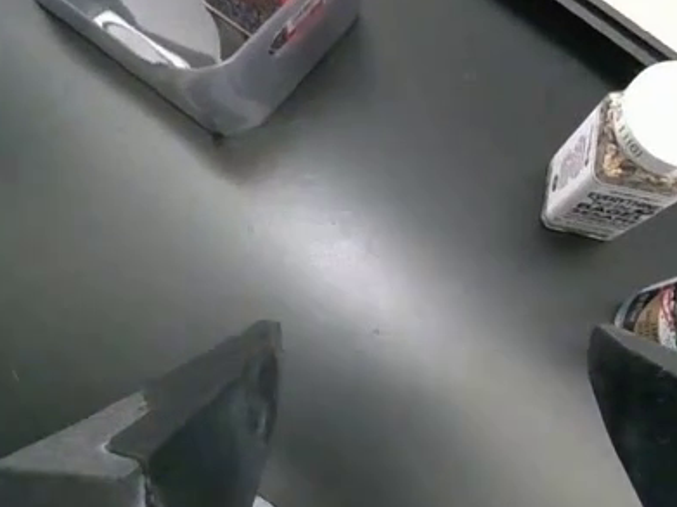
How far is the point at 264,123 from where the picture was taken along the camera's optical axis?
331 mm

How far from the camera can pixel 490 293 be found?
0.295 meters

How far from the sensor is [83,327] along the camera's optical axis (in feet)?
1.001

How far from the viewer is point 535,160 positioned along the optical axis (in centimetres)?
31.5

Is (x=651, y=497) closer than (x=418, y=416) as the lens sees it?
Yes

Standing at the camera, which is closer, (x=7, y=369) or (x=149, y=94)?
(x=7, y=369)

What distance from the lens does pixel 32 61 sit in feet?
1.148

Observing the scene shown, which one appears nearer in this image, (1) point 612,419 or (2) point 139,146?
(1) point 612,419

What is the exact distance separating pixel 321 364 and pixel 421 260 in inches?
3.02

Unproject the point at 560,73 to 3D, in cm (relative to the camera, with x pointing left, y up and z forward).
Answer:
(-13.4, 10.9, 32.9)

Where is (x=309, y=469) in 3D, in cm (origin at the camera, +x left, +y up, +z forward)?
(1.4, -10.7, 27.9)

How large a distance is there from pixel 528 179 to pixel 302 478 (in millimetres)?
201

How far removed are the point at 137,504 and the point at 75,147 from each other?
1.027 feet

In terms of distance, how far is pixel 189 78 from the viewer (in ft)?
0.847

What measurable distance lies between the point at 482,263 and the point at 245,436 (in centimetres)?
23.1

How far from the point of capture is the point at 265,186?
32.0 centimetres

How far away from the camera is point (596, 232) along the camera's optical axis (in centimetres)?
29.0

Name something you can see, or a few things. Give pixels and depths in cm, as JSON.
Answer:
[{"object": "white-capped jar", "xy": [638, 149], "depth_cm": 20.6}]
